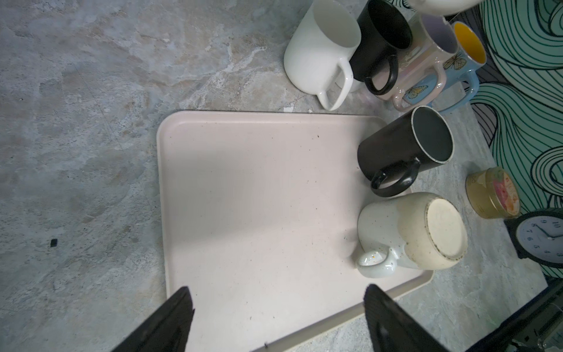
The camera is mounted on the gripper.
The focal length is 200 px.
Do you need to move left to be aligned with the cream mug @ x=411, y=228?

No.

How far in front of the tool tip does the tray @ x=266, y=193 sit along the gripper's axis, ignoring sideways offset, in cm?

Approximately 16.4 cm.

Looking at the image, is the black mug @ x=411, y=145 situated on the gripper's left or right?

Going by the photo, right.

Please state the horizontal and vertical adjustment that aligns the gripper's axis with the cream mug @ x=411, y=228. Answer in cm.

You'd move 15.3 cm right and 5.5 cm down.

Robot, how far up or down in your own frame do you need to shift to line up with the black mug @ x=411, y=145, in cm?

Move 1.3 cm up.

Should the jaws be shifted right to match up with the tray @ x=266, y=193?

No.

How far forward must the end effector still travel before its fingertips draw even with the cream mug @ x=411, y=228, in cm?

Approx. 11.3 cm.

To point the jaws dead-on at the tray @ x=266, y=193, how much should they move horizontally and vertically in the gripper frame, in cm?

The gripper should go 1.1 cm left and 4.3 cm down.

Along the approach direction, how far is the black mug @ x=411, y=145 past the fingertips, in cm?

It's 17.9 cm.

